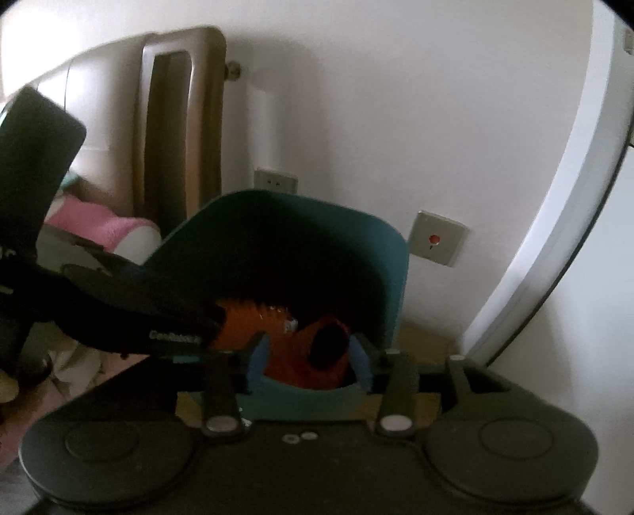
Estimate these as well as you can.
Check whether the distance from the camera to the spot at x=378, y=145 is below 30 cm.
No.
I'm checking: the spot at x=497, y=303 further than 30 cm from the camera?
Yes.
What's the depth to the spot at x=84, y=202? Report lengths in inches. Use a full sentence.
The camera sees the spot at x=84, y=202 at a depth of 18.0 in.
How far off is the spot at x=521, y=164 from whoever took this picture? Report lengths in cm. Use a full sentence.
The depth of the spot at x=521, y=164 is 31.2 cm.
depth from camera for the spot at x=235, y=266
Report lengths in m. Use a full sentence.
The distance from the camera to the spot at x=235, y=266 is 0.370 m.
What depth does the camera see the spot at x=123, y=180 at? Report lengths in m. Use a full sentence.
The estimated depth of the spot at x=123, y=180 from the camera is 0.461 m.
